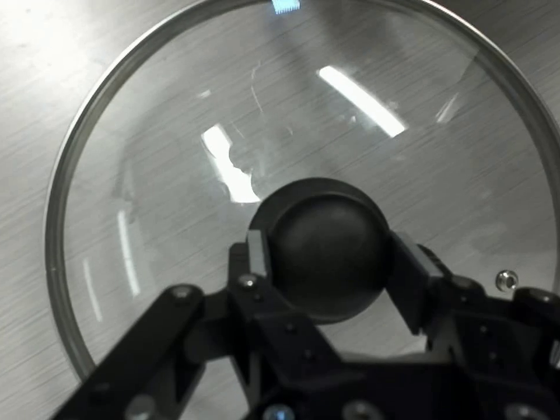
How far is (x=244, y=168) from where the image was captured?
0.28m

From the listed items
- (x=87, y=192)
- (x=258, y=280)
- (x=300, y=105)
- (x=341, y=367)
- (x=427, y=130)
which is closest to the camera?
(x=341, y=367)

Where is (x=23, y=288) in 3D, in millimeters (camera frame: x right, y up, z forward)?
(-161, -49, 256)

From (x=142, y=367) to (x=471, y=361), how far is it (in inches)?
2.72

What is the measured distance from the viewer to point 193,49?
0.26 metres

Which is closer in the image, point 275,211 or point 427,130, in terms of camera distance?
point 275,211

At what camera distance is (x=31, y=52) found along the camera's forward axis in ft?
0.79

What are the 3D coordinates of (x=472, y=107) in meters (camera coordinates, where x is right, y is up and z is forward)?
(0.131, 0.070, 0.305)

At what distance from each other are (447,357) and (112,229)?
0.22 m

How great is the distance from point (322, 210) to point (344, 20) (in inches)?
6.83

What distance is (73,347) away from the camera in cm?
19.5

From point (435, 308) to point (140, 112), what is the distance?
0.21 meters

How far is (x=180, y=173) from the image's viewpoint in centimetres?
26.8

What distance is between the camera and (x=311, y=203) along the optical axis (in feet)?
0.52

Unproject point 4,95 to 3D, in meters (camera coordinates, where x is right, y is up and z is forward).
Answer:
(-0.162, 0.068, 0.241)

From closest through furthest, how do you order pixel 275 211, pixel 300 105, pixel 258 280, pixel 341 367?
pixel 341 367 → pixel 258 280 → pixel 275 211 → pixel 300 105

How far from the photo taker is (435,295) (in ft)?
0.41

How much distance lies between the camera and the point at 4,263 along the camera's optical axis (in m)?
0.25

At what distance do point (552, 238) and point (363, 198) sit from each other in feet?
0.79

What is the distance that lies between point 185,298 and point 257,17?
21.0 centimetres

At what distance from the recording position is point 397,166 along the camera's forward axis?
0.30 m

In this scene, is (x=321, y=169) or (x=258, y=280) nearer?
(x=258, y=280)

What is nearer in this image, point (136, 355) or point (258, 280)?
point (136, 355)
